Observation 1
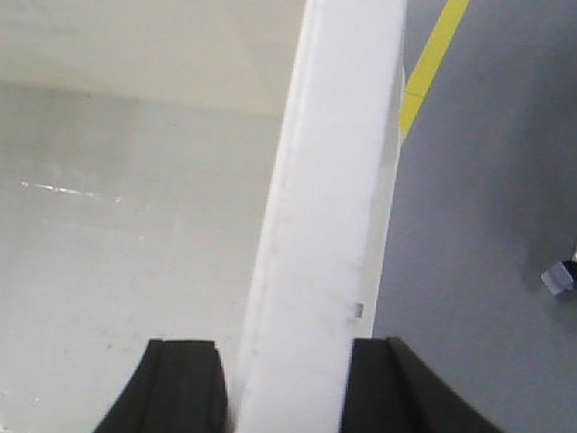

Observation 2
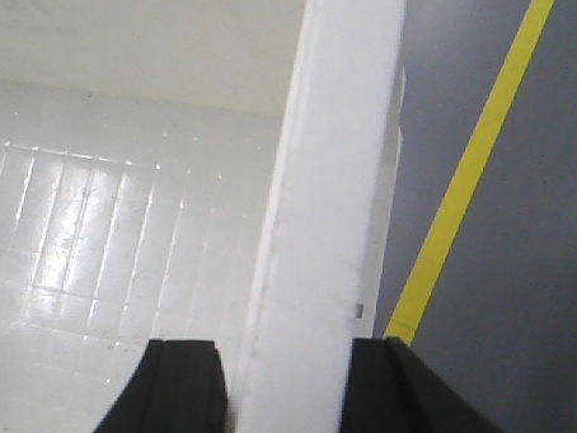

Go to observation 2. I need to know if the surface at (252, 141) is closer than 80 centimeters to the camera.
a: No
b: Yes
b

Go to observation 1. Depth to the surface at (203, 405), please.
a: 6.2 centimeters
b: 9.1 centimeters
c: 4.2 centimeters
b

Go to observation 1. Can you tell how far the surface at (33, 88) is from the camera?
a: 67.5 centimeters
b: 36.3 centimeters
b

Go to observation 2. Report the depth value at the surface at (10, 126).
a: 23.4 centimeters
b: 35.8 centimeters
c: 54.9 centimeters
b

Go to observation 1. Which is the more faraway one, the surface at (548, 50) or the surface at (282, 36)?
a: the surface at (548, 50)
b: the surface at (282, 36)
a

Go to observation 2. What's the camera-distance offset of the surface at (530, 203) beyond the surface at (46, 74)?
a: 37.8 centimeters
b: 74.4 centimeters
b

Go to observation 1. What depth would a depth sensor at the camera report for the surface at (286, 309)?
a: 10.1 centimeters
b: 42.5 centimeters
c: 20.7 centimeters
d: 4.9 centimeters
a

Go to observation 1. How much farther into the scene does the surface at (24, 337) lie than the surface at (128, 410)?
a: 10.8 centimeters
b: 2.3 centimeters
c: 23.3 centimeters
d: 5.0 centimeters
c

